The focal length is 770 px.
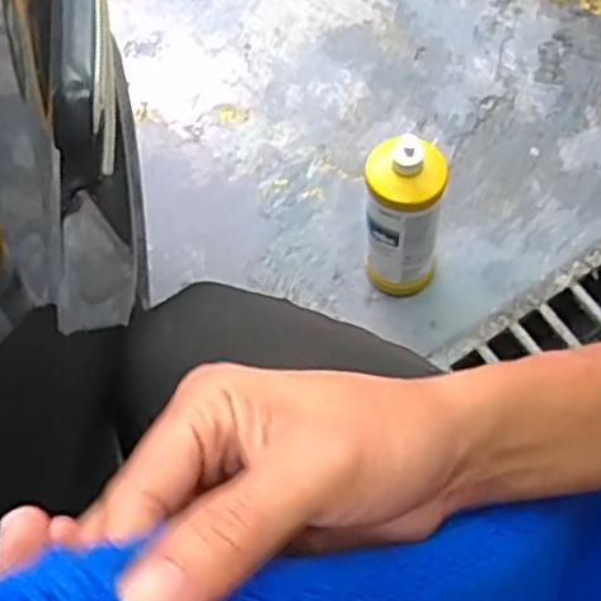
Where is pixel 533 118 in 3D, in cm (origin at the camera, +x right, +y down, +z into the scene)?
(32.4, -25.4, 102.6)

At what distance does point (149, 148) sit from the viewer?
102.4 centimetres

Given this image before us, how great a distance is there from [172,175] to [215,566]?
0.82 metres

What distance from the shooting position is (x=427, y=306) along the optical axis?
91.5cm

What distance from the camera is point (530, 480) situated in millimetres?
322

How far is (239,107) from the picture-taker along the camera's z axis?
104.8cm

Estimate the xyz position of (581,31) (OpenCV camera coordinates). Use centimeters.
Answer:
(42.8, -41.2, 110.0)

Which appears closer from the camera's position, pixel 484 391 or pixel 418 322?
pixel 484 391

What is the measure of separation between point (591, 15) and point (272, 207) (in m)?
0.59

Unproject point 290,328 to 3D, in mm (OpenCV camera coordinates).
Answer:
(-5, 18, 556)

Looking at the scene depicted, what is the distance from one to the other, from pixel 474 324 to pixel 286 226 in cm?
26.2

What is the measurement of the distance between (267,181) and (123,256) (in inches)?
17.32

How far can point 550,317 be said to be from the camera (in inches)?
34.81

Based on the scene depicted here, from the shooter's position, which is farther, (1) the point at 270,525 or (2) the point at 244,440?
(2) the point at 244,440

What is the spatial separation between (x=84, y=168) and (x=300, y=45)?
611 mm

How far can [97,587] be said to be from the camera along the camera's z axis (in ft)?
0.70

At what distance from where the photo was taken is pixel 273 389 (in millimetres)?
276

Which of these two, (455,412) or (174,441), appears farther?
(455,412)

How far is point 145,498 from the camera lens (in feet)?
0.81

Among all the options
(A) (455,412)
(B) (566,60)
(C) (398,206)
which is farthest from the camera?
(B) (566,60)

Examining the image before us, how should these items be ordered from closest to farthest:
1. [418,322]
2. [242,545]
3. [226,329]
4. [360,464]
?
[242,545] < [360,464] < [226,329] < [418,322]

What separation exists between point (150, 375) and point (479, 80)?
733 millimetres

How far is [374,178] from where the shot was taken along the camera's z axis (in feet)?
2.48
